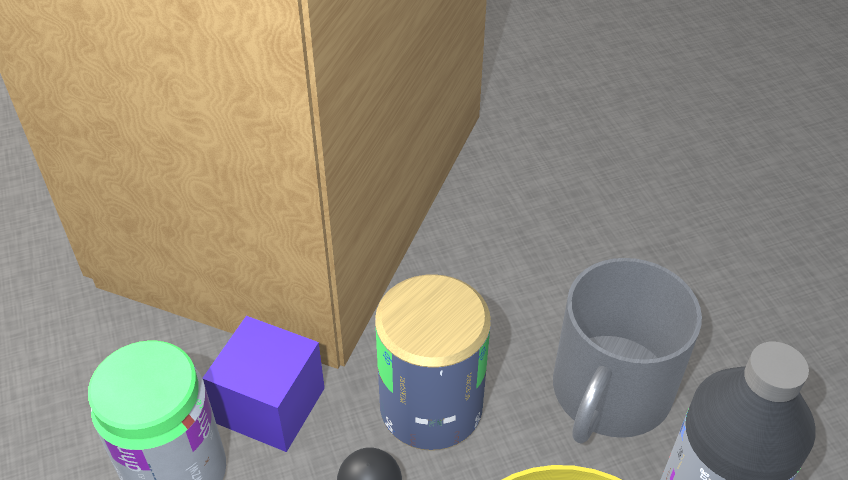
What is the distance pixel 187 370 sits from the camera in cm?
57.2

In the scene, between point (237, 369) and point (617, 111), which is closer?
point (237, 369)

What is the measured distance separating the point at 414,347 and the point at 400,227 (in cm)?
17.9

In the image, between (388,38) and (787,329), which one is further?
(787,329)

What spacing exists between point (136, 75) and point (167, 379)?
0.181 m

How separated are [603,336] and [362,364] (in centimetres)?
18.5

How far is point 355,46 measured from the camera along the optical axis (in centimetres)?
55.1

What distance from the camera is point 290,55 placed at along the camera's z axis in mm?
498

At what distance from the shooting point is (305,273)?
635 mm

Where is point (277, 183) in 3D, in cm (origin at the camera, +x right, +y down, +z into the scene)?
(-8.9, -3.4, 57.8)

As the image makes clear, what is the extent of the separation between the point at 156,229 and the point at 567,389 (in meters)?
0.310

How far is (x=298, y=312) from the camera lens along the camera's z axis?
26.50 inches

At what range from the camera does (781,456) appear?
516 millimetres

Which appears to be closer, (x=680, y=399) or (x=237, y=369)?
(x=237, y=369)

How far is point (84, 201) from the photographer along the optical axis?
2.215ft

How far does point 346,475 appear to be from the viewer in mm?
609

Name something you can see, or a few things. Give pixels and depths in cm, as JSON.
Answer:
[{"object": "bottle", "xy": [747, 421], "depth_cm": 51.4}, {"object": "mug", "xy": [628, 327], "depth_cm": 71.3}]

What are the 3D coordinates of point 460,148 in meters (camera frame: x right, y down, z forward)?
(0.033, -0.084, 0.865)
